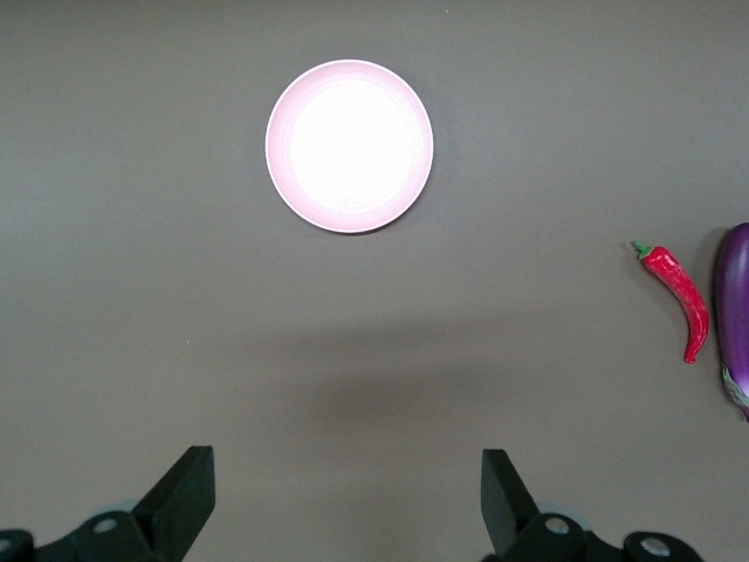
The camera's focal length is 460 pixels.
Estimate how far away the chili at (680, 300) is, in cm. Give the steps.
Real size: about 14.1 cm
Edge pixels: (656, 246), (702, 347)
Size in the image = sqrt((702 - 656)^2 + (347 - 246)^2) = 111 px
Distance from the camera = focal length * real size / size in the image = 460 * 14.1 / 111 = 58.4 cm
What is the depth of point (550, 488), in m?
0.599
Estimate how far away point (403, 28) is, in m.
0.530
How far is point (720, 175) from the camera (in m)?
0.542
